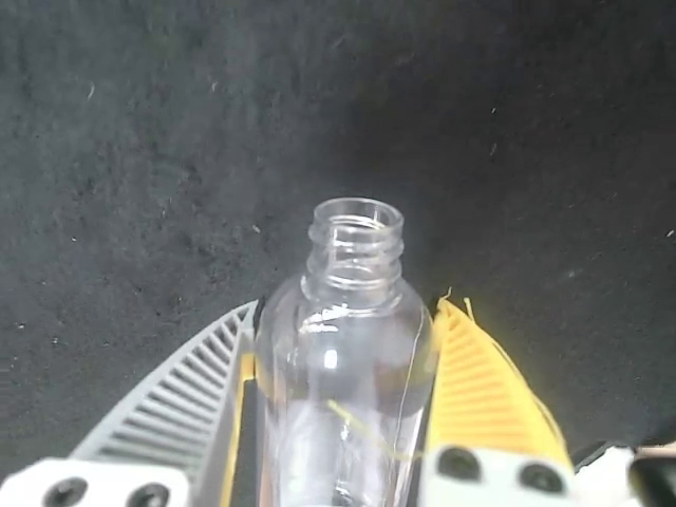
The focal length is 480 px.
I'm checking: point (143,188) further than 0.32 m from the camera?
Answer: nope
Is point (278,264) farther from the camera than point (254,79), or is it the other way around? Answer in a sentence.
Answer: Of point (278,264) and point (254,79), the more remote from the camera is point (278,264).
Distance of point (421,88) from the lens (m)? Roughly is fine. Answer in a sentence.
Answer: Measured from the camera, point (421,88) is 0.15 m away.
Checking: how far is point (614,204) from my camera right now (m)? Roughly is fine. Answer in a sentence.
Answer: The distance between the camera and point (614,204) comes out to 0.17 m.
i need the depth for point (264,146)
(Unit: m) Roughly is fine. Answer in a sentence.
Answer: From the lens, point (264,146) is about 0.16 m away.
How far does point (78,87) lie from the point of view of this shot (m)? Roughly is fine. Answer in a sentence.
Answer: The camera is separated from point (78,87) by 0.15 m.
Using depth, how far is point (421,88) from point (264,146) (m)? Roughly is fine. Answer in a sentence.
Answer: A straight line from point (421,88) to point (264,146) would be 0.05 m long.
